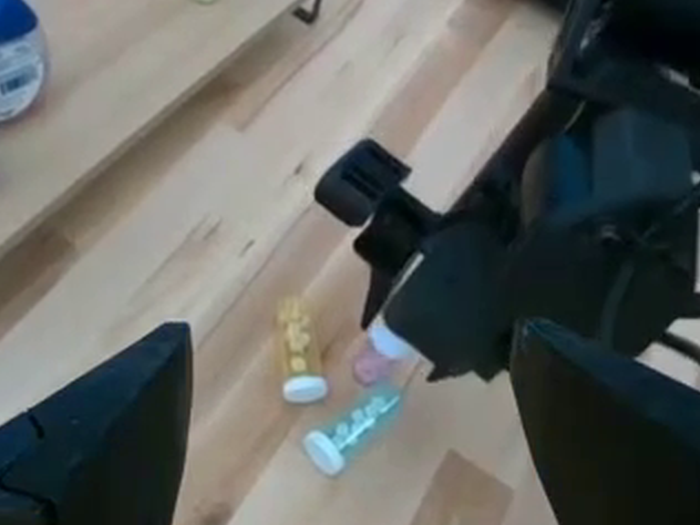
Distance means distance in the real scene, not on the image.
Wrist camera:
distance between the spot at pixel 390,260 and the spot at pixel 417,340: 7 centimetres
depth to the spot at pixel 472,393: 48 centimetres
measured distance the spot at pixel 430,244 to the spot at pixel 74,209: 28 centimetres
the spot at pixel 477,426 camera depth: 47 centimetres
larger camera distance the spot at pixel 417,340 or the spot at pixel 390,260: the spot at pixel 390,260
the spot at pixel 89,499 / the spot at pixel 472,393 distance: 43 centimetres
farther object (the spot at pixel 89,499 | the spot at pixel 430,244): the spot at pixel 430,244
range to the spot at pixel 74,209: 48 centimetres
